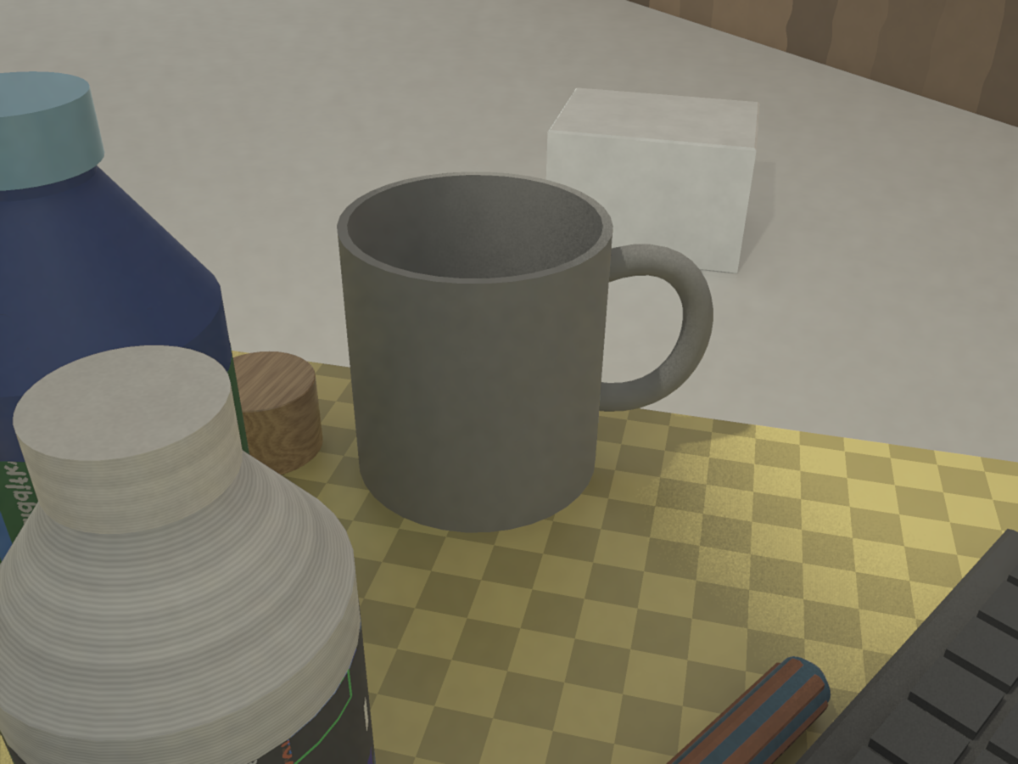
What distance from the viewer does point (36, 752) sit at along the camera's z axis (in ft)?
0.462

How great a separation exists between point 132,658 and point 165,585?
0.036ft

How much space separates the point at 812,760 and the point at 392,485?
0.145 meters

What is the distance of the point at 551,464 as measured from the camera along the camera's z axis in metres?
0.294

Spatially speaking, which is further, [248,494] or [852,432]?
[852,432]

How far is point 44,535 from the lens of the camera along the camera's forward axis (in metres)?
0.140

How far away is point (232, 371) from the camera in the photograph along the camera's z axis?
8.40 inches

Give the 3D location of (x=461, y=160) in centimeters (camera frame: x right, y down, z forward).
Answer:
(-11.6, -53.7, 231.5)

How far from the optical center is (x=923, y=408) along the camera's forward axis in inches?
56.66

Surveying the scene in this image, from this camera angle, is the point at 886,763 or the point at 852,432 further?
the point at 852,432

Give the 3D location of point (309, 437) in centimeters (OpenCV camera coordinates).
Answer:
(-6.8, 1.9, 32.3)

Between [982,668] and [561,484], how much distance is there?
0.414 feet

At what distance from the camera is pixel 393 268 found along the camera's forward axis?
0.848 feet

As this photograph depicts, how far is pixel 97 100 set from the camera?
2683 mm

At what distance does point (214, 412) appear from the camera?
5.40 inches

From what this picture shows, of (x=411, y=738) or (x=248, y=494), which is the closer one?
(x=248, y=494)

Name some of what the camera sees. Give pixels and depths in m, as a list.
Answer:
- bottle [171, 583]: 0.137 m
- mug [495, 352]: 0.264 m

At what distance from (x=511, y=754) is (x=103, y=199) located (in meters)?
0.156
